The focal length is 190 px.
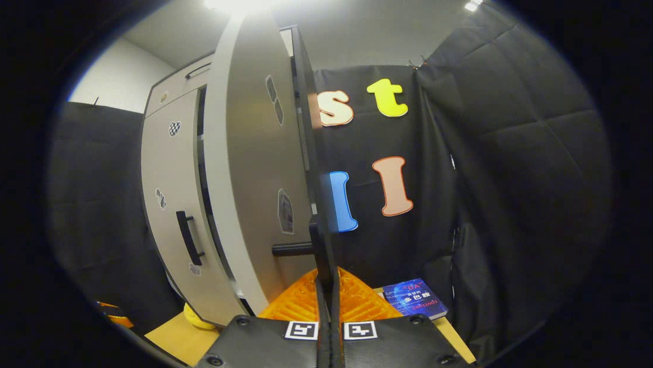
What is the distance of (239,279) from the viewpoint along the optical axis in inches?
3.86

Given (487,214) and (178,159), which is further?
(487,214)

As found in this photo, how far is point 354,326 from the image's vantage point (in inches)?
2.36

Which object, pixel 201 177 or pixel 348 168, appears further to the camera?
pixel 348 168

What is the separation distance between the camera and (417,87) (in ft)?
2.905

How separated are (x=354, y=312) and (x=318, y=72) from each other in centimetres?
117.5

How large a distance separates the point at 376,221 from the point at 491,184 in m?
0.570

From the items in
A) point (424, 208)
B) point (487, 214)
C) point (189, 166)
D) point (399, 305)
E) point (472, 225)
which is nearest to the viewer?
point (189, 166)

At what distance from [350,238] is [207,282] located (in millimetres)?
663

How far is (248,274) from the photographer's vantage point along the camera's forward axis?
9.8 cm

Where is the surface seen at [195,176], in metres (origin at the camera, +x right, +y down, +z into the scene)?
(-0.278, -0.020, 0.330)

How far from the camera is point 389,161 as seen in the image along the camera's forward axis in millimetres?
875

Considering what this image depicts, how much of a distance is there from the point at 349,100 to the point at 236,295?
1.038 metres

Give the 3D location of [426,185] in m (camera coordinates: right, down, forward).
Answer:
(0.512, 0.004, 0.866)

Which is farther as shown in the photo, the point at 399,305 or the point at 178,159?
the point at 399,305

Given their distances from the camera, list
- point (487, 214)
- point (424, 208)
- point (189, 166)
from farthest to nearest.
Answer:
point (424, 208) → point (487, 214) → point (189, 166)

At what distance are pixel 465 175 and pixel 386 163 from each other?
397 millimetres

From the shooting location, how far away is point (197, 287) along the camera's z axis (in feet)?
1.126

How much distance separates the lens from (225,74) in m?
0.095

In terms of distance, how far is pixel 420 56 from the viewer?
0.843m

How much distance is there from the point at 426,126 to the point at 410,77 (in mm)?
395

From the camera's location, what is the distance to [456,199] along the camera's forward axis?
0.768 metres

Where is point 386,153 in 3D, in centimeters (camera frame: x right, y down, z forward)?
(29.4, -17.2, 87.8)
